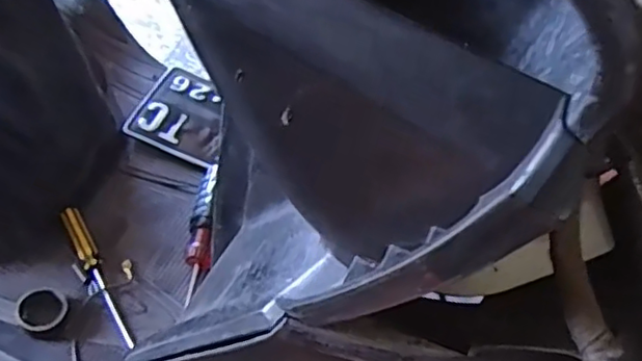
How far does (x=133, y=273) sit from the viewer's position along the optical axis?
1.936 ft

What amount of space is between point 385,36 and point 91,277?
0.490 meters

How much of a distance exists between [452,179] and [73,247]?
19.42 inches

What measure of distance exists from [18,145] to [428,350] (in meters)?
0.429

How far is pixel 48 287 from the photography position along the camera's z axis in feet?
1.840

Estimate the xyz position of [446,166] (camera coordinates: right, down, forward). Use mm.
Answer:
(31, -3, 162)

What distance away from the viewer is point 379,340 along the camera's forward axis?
0.239m

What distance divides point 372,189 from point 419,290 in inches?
1.22

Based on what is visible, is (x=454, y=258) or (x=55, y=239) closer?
(x=454, y=258)

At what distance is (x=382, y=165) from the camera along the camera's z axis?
17.5 cm

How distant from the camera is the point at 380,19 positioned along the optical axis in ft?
0.493

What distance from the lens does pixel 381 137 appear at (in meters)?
0.169

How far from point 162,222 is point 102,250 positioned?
2.28 inches

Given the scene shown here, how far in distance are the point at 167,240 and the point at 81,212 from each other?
0.266ft

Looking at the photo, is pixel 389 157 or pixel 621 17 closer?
pixel 621 17

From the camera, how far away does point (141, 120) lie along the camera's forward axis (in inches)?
26.48

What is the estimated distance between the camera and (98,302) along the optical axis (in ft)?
1.857

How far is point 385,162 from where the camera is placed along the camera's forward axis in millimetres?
174

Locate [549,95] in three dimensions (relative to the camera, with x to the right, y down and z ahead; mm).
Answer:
(51, -19, 146)

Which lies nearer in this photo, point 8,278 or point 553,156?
point 553,156

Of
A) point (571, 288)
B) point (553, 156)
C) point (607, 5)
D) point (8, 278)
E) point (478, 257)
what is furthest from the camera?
point (8, 278)

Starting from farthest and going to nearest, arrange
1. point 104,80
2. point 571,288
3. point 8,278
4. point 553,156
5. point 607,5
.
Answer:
point 104,80
point 8,278
point 571,288
point 553,156
point 607,5

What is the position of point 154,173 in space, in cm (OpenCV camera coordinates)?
(-16.3, -0.7, 65.6)
